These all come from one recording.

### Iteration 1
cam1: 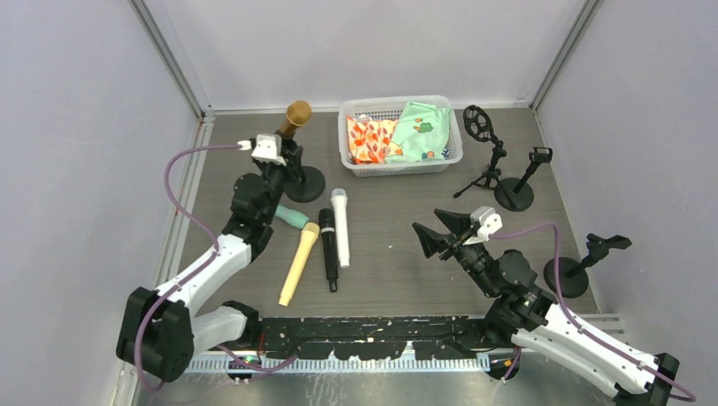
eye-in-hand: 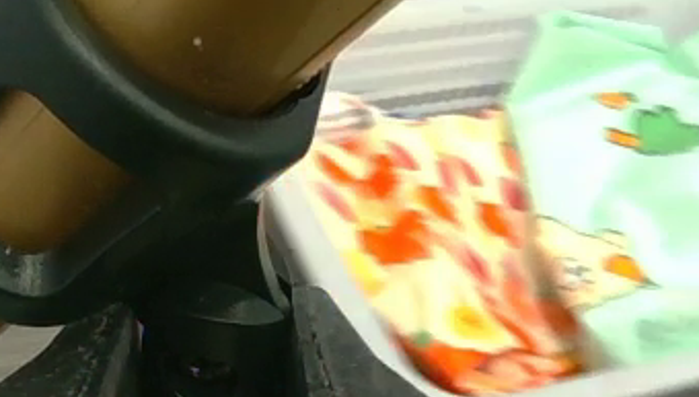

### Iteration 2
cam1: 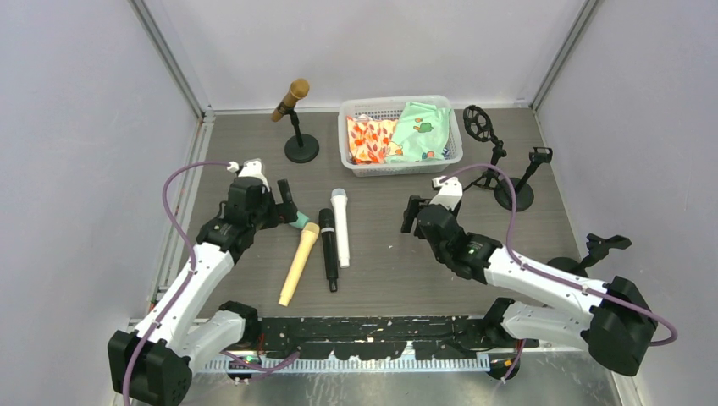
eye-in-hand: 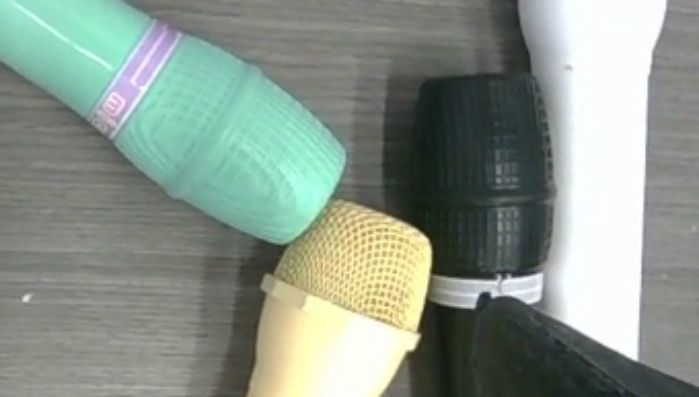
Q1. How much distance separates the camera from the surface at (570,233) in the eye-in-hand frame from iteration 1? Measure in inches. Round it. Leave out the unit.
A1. 19

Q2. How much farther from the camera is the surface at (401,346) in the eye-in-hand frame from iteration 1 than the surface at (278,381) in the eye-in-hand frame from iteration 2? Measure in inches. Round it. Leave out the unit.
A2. 5

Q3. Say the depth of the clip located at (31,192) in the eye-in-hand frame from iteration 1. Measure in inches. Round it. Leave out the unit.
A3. 4

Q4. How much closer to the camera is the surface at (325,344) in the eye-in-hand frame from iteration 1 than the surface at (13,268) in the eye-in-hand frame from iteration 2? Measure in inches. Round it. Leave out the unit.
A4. 6

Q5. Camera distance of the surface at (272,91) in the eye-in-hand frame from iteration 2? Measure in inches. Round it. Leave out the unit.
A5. 10

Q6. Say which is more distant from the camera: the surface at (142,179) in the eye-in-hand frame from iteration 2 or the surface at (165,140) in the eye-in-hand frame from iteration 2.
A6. surface at (142,179) in the eye-in-hand frame from iteration 2

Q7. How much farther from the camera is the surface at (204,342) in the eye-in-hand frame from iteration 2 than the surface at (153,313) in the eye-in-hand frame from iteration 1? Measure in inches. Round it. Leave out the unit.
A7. 7

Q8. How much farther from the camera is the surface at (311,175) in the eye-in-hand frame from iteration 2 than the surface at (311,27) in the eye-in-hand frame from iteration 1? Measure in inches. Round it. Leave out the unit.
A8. 7

